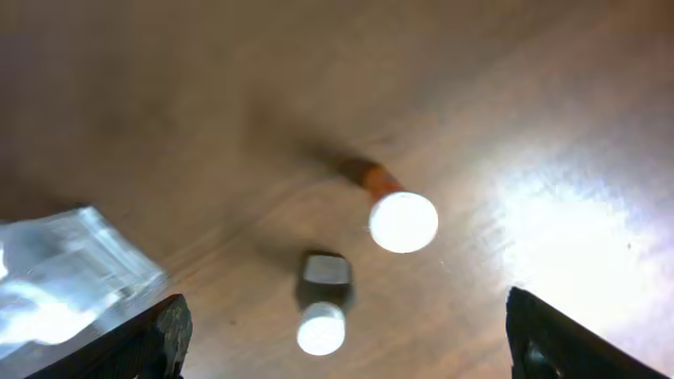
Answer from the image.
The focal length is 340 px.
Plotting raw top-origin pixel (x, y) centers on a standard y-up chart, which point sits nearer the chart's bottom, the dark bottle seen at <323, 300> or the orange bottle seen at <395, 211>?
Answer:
The orange bottle
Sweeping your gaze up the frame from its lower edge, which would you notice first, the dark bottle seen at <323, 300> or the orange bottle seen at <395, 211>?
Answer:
The dark bottle
